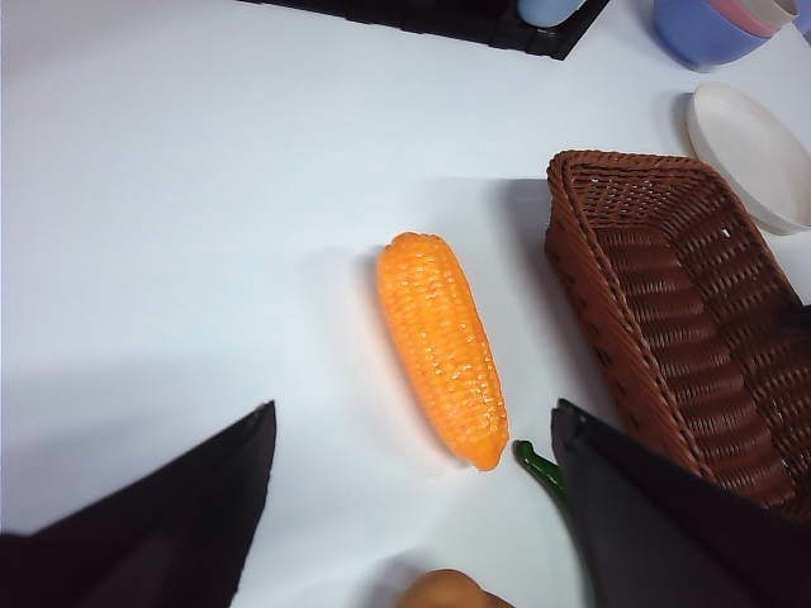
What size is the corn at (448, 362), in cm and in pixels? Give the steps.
Real size ≈ 13.6 cm
Edge pixels: (403, 233), (485, 469)
Size in the image = √((485 - 403)² + (469 - 233)²) = 250 px
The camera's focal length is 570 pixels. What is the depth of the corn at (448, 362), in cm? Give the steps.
Depth = focal length · real size / size in the image = 570 · 13.6 / 250 = 31.0 cm
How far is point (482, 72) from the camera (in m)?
0.517
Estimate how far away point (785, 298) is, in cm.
39.8
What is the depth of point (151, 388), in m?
0.280
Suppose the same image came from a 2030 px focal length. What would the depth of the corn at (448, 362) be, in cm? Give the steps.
Depth = focal length · real size / size in the image = 2030 · 13.6 / 250 = 110.4 cm
